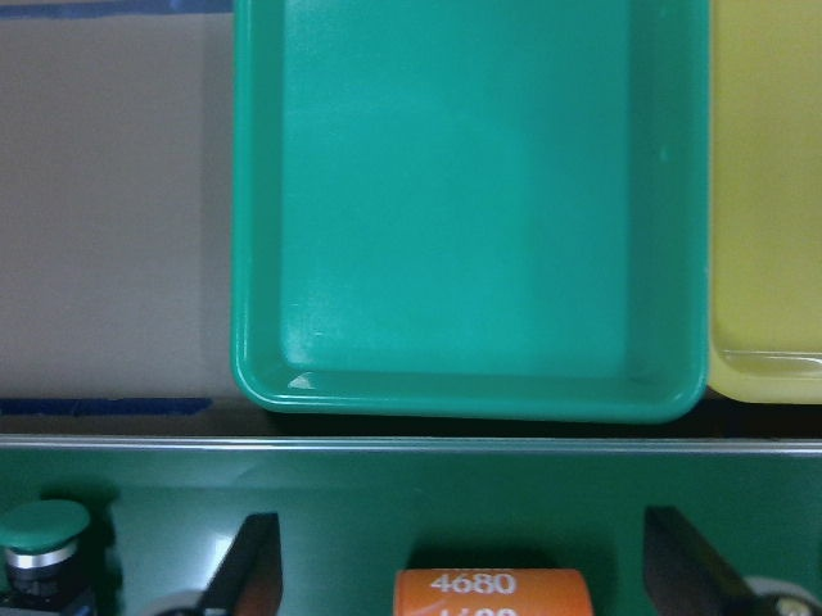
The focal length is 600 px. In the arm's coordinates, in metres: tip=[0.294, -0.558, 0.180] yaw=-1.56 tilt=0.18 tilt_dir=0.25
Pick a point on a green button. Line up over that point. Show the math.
Green button: pixel (39, 526)
Going straight down, the gripper lands at: (451, 448)
Gap right in the image ≈ -0.192 m
Gap up in the image ≈ -0.034 m
Image right, in the arm's axes = (cos(yaw), sin(yaw)) = (cos(-1.56), sin(-1.56)) = (0.011, -1.000)
Image up, in the arm's axes = (-sin(yaw), cos(yaw)) = (1.000, 0.011)
Move = gap right × image right + gap up × image up = -0.192 × (0.011, -1.000) + (-0.034) × (1.000, 0.011) = (-0.036, 0.192) m
Target = tip + move = (0.294, -0.558) + (-0.036, 0.192) = (0.258, -0.366) m
Distance to move = √((-0.036)² + 0.192²) = 0.195 m
Lined up before the move (within 0.02 m)? 0.195 ≥ 0.02, so no
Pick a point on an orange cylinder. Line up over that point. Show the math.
Orange cylinder: pixel (424, 590)
Going straight down, the gripper lands at: (451, 448)
Gap right in the image ≈ -0.013 m
Gap up in the image ≈ -0.054 m
Image right, in the arm's axes = (cos(yaw), sin(yaw)) = (cos(-1.56), sin(-1.56)) = (0.011, -1.000)
Image up, in the arm's axes = (-sin(yaw), cos(yaw)) = (1.000, 0.011)
Move = gap right × image right + gap up × image up = -0.013 × (0.011, -1.000) + (-0.054) × (1.000, 0.011) = (-0.054, 0.012) m
Target = tip + move = (0.294, -0.558) + (-0.054, 0.012) = (0.240, -0.546) m
Distance to move = √((-0.054)² + 0.012²) = 0.055 m
Lined up before the move (within 0.02 m)? 0.055 ≥ 0.02, so no
